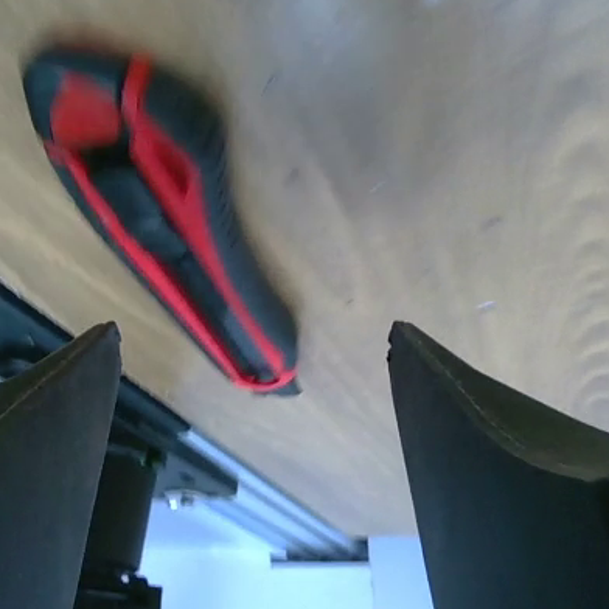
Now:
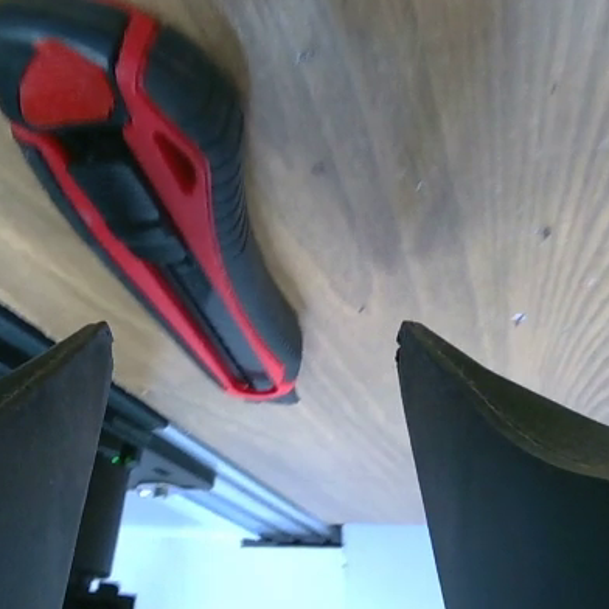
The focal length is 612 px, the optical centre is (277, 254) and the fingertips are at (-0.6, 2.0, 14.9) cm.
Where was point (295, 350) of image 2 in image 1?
[291, 339]
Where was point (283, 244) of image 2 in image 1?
[274, 244]
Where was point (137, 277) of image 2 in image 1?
[149, 272]
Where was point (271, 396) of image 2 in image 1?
[274, 387]
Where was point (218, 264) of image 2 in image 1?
[215, 259]
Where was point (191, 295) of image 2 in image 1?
[196, 289]
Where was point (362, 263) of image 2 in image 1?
[343, 257]
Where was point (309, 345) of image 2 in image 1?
[307, 339]
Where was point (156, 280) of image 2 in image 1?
[165, 275]
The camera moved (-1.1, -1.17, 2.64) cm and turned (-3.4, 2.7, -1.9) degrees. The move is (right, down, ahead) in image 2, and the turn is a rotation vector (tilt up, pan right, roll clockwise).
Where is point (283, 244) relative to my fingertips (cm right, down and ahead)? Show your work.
Same point in image 1: (274, 244)
Lens distortion: small
Corrected for the turn = (274, 244) rotated by (3.4, -2.7, 1.9) degrees = (246, 207)
Disparity in x = 246 - 283 = -37 px
Pixels from centre = 246 - 277 = -31 px
Depth = (focal length * move right - pixels from centre * move ahead) / disparity = (612 * (-1.1) - (-31) * 2.64) / (-37) = (-673.2 - (-81.84)) / (-37) = -591.36 / (-37) = 16.0 cm
Right of the camera = (x - centre x) * depth / focal length = (283 - 277) * 16.0 / 612 = 0.2 cm
Down from the camera = (y - centre y) * depth / focal length = (244 - 254) * 16.0 / 612 = -0.3 cm
Offset = (right, down, depth) - fingertips = (0.2, -0.3, 16.0) - (-0.6, 2.0, 14.9) = (0.8, -2.3, 1.1) cm
If I closed now, would that point be between the fingertips? no
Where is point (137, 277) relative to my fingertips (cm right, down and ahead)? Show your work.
Same point in image 1: (149, 272)
Lens distortion: small
Corrected for the turn = (149, 272) rotated by (3.4, -2.7, 1.9) degrees = (119, 231)
Disparity in y = 231 - 277 = -46 px
Pixels from centre = 231 - 254 = -23 px
Depth = (focal length * move down - pixels from centre * move ahead) / disparity = (612 * (-1.17) - (-23) * 2.64) / (-46) = (-716.04 - (-60.72)) / (-46) = -655.32 / (-46) = 14.2 cm
Right of the camera = (x - centre x) * depth / focal length = (137 - 277) * 14.2 / 612 = -3.2 cm
Down from the camera = (y - centre y) * depth / focal length = (277 - 254) * 14.2 / 612 = 0.5 cm
Offset = (right, down, depth) - fingertips = (-3.2, 0.5, 14.2) - (-0.6, 2.0, 14.9) = (-2.6, -1.5, -0.7) cm
If I closed now, would that point be between the fingertips? maybe
